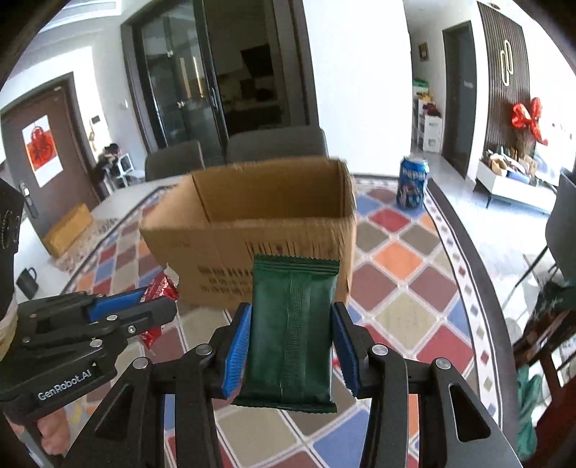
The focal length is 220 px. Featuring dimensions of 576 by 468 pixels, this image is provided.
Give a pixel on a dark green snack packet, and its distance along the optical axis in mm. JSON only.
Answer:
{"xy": [292, 331], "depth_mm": 108}

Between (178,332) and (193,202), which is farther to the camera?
(193,202)

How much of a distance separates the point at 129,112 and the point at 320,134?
1.867 m

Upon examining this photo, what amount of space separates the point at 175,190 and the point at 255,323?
0.242 m

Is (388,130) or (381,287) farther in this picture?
(388,130)

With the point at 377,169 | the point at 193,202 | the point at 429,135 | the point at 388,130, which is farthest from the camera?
the point at 429,135

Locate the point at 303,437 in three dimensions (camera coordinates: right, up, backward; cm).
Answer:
(1.2, -18.7, -16.0)

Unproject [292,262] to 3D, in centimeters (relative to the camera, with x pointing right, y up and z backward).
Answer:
(0.0, -0.9, -13.1)

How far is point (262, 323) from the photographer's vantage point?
0.363ft

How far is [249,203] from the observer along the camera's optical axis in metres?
0.328

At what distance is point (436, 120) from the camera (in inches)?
91.74

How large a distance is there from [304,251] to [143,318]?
0.133 m

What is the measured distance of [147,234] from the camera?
20.4cm

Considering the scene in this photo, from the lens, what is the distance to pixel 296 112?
135.2cm

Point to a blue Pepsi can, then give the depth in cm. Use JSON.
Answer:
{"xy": [412, 185], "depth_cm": 37.4}

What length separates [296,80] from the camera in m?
1.166

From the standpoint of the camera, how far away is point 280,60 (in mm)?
1127

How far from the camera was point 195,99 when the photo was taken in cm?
132.5

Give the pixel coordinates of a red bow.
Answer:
(527, 117)

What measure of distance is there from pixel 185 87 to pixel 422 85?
138.29 inches
